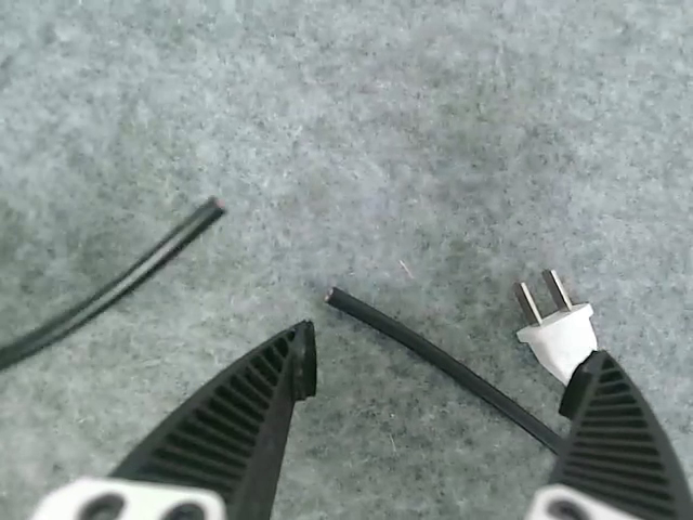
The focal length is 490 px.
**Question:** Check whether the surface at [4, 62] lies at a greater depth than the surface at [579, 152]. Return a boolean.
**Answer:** false

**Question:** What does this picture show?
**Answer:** A robot gripper's two black ridged fingers are over a grey surface with dark cable ends and a white two-prong plug.

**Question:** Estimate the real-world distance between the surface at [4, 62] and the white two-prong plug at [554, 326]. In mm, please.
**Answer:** about 190 mm

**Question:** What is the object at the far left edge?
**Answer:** It is a length of dark cable with a cut end.

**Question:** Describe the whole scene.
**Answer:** A mottled grey, felt-like surface fills the view, with two lengths of dark cable lying on it, one at the left and one near the middle. A white plug with two flat metal prongs lies on the right. Two black ridged gripper fingers with white parts at their bases reach in from the bottom.

